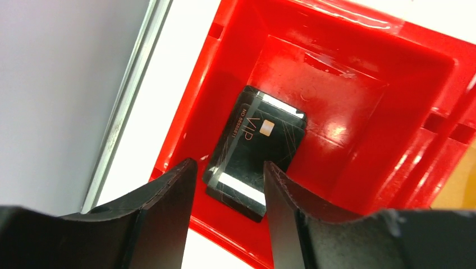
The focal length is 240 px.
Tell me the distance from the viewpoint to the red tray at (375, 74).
0.162 meters
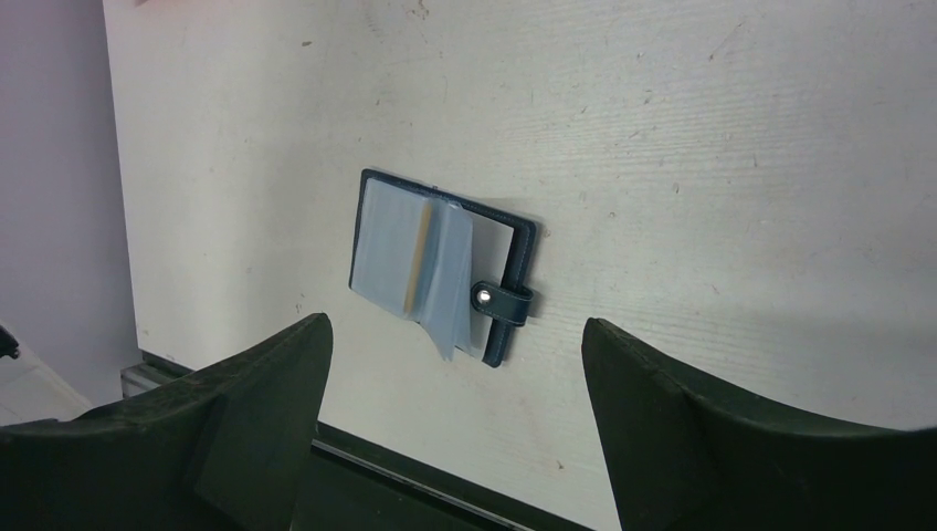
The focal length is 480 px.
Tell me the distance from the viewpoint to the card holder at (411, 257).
0.355 meters
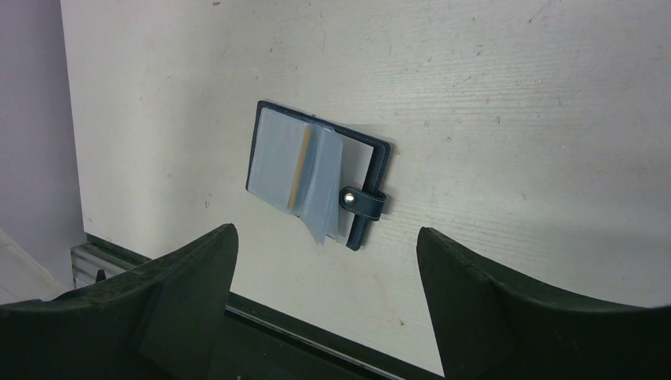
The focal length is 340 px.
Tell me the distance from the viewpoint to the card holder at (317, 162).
0.330 meters
